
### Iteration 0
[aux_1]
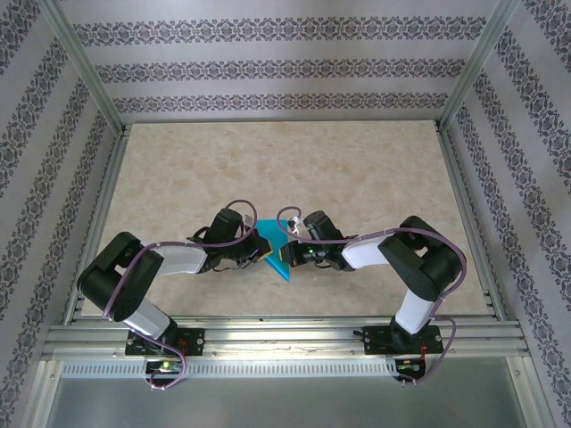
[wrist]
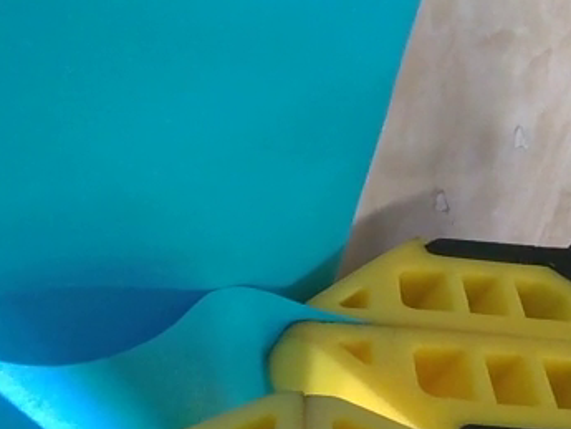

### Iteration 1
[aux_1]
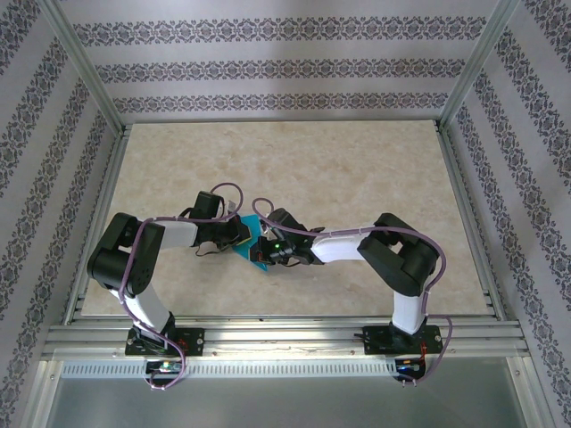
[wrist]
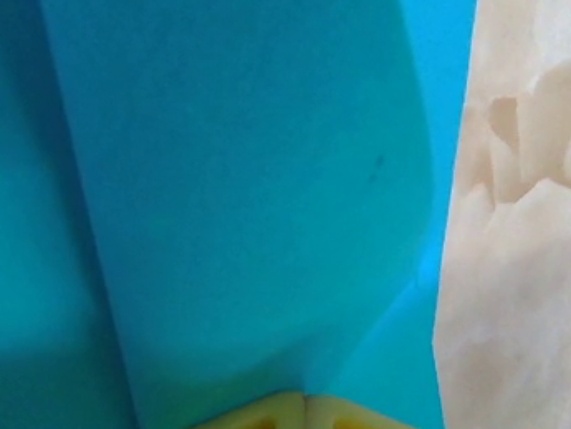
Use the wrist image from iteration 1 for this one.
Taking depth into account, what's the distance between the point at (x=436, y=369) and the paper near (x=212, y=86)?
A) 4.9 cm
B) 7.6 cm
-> B
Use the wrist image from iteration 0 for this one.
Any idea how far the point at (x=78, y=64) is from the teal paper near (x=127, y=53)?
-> 0.7 cm
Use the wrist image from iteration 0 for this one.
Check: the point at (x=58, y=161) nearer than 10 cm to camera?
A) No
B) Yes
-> B
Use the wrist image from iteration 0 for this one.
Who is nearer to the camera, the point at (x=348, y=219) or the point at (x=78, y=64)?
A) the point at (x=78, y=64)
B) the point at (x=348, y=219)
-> A
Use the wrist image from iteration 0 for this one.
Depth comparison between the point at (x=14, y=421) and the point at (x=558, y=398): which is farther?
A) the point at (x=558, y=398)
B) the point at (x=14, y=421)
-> A
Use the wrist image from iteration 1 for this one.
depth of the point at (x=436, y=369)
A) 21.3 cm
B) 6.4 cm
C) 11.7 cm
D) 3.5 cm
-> C
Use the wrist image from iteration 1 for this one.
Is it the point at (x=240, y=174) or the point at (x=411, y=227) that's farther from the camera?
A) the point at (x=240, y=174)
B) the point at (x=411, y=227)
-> B
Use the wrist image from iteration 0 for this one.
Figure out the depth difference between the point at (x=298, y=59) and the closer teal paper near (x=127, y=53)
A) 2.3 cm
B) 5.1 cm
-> A
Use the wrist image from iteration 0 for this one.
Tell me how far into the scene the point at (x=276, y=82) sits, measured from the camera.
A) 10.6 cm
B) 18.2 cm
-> A
